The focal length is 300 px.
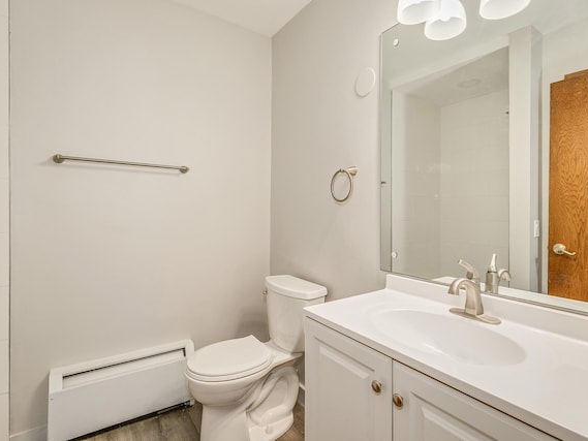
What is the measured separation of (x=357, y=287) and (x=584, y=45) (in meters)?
1.19

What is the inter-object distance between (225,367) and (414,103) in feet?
4.75

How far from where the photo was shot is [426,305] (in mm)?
1150

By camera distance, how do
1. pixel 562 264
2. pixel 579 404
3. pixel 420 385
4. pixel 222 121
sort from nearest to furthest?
pixel 579 404 → pixel 420 385 → pixel 562 264 → pixel 222 121

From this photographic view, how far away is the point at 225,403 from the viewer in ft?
4.48

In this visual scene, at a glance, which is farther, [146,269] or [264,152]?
[264,152]

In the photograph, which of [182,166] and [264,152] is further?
[264,152]

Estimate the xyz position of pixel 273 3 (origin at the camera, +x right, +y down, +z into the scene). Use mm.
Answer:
(-125, -1311, 1816)

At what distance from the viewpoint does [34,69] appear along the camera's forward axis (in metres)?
1.46

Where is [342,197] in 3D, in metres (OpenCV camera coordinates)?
(0.26, -0.12, 1.60)

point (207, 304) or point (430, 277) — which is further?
point (207, 304)

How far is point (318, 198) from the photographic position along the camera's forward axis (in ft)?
5.76

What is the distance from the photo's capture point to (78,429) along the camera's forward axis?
146cm

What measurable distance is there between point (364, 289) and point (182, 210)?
1177 millimetres

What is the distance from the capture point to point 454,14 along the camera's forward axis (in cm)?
113

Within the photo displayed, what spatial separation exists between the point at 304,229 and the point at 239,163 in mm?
662

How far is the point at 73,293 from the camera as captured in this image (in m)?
1.57

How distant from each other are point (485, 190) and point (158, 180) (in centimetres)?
166

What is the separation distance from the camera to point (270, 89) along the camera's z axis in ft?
7.20

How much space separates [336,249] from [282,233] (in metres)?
0.53

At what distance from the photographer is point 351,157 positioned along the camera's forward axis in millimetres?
1545

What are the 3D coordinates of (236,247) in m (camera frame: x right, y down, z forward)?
(-0.40, 0.18, 2.07)

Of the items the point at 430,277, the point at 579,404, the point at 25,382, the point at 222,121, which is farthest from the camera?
the point at 222,121
